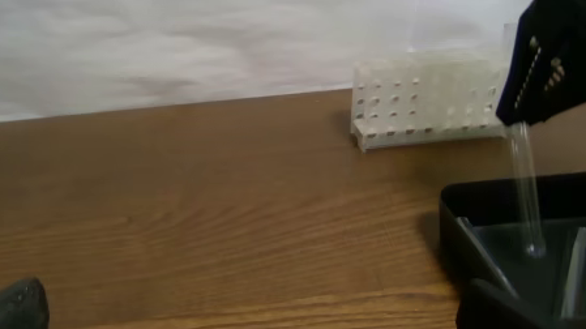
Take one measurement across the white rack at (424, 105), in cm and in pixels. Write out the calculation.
Real size: about 10.3 cm
Edges: (424, 52), (434, 142)
Apparent size = sqrt((434 - 424)^2 + (142 - 52)^2) = 91 px
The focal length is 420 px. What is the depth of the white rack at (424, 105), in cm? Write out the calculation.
Distance from the camera = focal length * real size / apparent size = 420 * 10.3 / 91 = 47.5 cm
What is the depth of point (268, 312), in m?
0.30
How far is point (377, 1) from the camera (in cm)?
58.7
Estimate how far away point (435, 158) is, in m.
0.47
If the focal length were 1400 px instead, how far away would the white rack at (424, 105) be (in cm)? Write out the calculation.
Distance from the camera = focal length * real size / apparent size = 1400 * 10.3 / 91 = 158.5 cm
